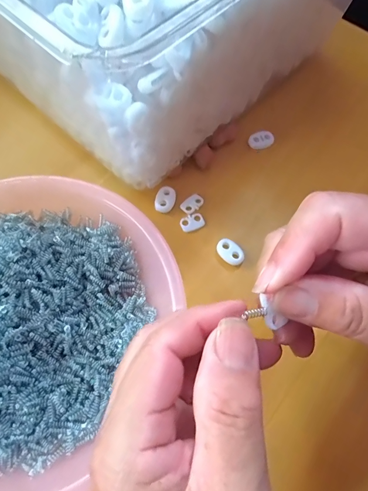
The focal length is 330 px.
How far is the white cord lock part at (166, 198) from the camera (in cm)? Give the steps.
Opposite edges: (165, 186), (165, 213)
Real size ≈ 2.2 cm
Apparent size = 213 − 186 = 27 px
Distance from the camera = focal length × real size / apparent size = 330 × 2.2 / 27 = 26.9 cm
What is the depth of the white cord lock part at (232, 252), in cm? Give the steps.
Opposite edges: (217, 243), (243, 261)
Real size ≈ 2.4 cm
Apparent size = √((243 − 217)² + (261 − 243)²) = 32 px
Distance from the camera = focal length × real size / apparent size = 330 × 2.4 / 32 = 24.8 cm
